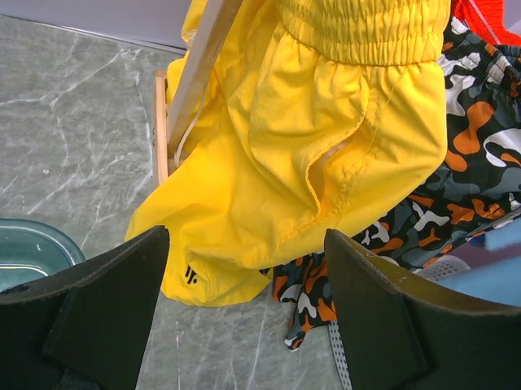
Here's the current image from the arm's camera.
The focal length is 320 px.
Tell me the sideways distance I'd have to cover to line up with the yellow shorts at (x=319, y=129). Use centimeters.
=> Right 5.1 centimeters
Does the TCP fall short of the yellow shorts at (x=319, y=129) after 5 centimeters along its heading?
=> Yes
